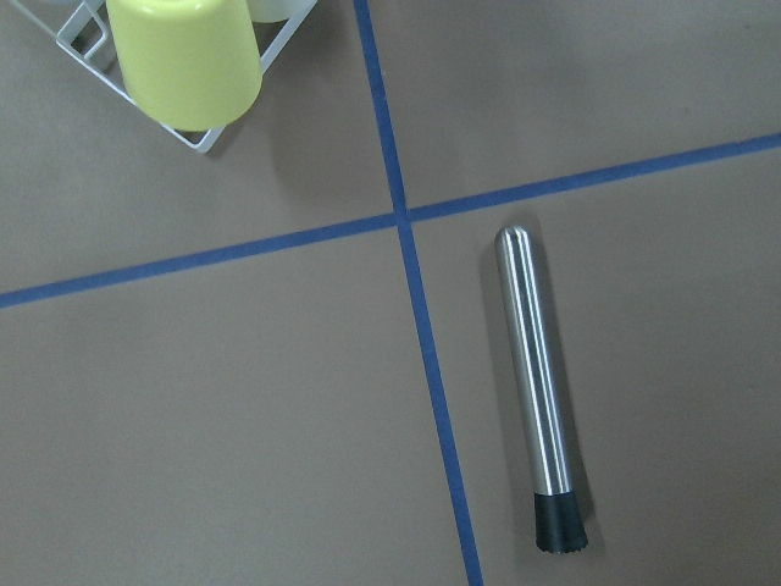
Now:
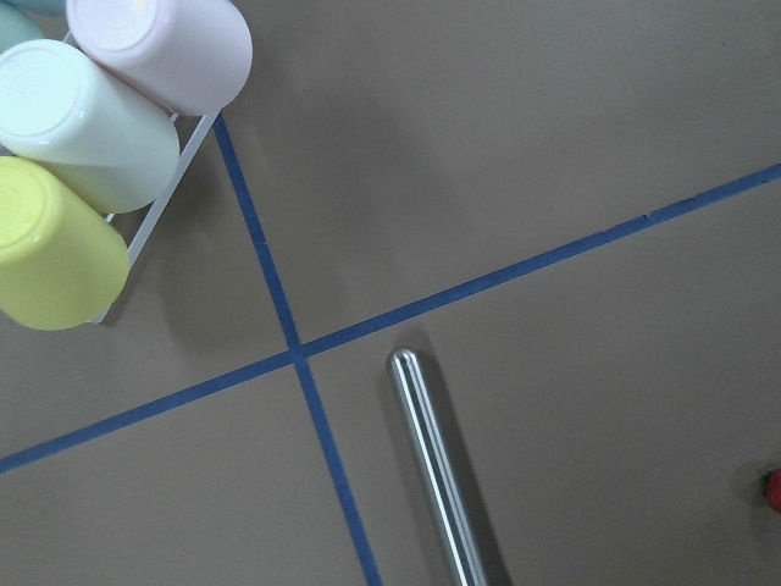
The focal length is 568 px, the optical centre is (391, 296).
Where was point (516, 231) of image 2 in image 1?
[648, 127]
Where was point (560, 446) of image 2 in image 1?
[654, 350]
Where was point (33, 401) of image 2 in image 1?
[126, 222]
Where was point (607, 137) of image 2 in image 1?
[758, 45]
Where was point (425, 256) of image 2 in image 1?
[549, 139]
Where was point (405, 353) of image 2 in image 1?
[517, 229]
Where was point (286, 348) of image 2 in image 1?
[391, 210]
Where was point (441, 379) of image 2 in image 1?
[545, 265]
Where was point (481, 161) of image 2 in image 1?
[623, 49]
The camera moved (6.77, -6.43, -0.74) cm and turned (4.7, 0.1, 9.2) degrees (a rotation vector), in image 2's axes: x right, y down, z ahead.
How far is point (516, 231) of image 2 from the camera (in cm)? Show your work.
Match in image 1: (648, 127)
Lens distortion: small
Without the rotation = (648, 127) rotated by (-4.7, -0.1, -9.2) degrees = (615, 139)
Shift in x = 615 - 516 = 99 px
Pixels from centre = 615 - 391 = 224 px
Depth = (focal length * move right - pixels from centre * move ahead) / shift = (568 * 6.77 - 224 * (-0.74)) / 99 = (3845.36 - (-165.76)) / 99 = 4011.12 / 99 = 40.5 cm
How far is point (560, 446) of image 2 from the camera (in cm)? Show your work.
Match in image 1: (654, 350)
Lens distortion: small
Without the rotation = (654, 350) rotated by (-4.7, -0.1, -9.2) degrees = (664, 354)
Shift in x = 664 - 560 = 104 px
Pixels from centre = 664 - 391 = 273 px
Depth = (focal length * move right - pixels from centre * move ahead) / shift = (568 * 6.77 - 273 * (-0.74)) / 104 = (3845.36 - (-202.02)) / 104 = 4047.38 / 104 = 38.9 cm
